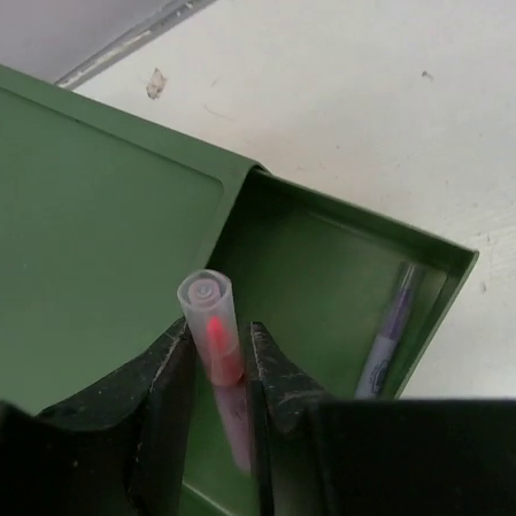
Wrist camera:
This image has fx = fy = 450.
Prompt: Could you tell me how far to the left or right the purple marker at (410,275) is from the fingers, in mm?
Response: Roughly 91 mm to the right.

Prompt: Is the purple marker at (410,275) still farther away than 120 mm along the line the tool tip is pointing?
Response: Nope.

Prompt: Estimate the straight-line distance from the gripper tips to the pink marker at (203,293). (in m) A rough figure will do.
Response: approx 0.03 m

